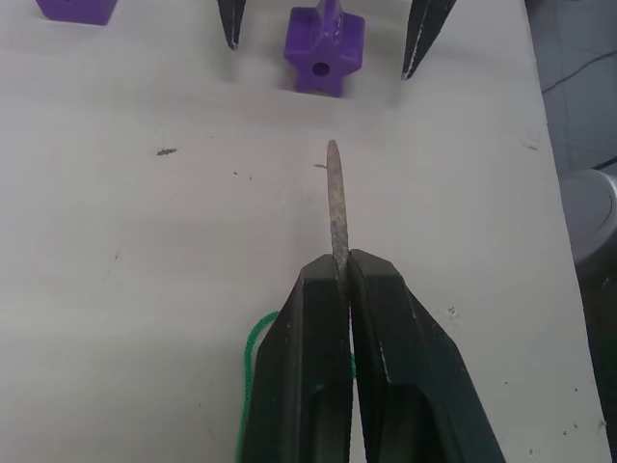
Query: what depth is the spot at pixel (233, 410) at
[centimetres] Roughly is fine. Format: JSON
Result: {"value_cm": 11}
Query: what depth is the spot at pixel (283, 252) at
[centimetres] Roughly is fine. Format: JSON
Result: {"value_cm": 13}
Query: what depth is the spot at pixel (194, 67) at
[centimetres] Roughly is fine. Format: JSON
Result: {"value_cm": 17}
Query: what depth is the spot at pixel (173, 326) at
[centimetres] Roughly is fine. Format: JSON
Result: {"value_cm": 12}
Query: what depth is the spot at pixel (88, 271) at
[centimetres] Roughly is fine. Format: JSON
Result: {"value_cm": 12}
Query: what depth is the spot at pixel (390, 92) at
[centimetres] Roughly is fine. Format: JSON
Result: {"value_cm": 17}
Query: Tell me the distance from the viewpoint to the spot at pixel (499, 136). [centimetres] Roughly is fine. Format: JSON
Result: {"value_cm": 17}
